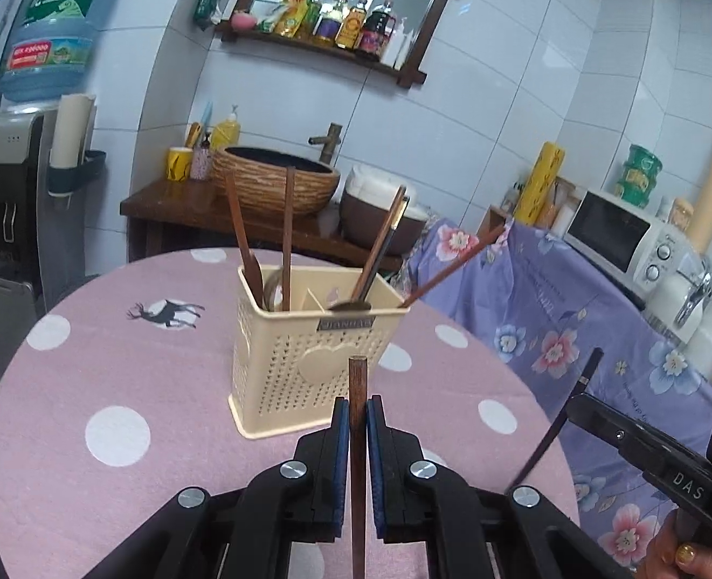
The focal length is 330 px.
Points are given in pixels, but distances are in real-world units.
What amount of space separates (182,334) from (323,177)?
0.59 meters

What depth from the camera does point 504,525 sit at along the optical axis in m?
0.06

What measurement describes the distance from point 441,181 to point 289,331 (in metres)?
1.21

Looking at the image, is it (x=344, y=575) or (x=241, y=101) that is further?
(x=241, y=101)

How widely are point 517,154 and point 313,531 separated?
5.012ft

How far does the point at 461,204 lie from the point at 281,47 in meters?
0.96

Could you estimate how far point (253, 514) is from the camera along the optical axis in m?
0.06

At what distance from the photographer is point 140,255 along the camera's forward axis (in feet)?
2.87

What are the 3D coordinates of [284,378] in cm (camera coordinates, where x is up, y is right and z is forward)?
(-7.2, -5.9, 26.2)

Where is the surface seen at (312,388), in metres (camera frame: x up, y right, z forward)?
(-0.090, -0.040, 0.291)

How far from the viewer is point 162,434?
0.826 feet

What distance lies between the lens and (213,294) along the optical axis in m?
0.47

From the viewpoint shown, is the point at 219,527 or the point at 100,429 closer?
the point at 219,527

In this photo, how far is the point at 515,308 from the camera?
3.411ft

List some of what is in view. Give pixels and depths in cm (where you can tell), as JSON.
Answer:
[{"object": "round table", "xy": [114, 370], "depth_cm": 28.7}, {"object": "brown wooden chopstick", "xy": [357, 498]}, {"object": "cream perforated plastic basket", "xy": [303, 370], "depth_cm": 26.7}]

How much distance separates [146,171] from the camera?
79.3cm

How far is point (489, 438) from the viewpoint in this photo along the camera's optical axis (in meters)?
0.39

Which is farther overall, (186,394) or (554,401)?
(554,401)
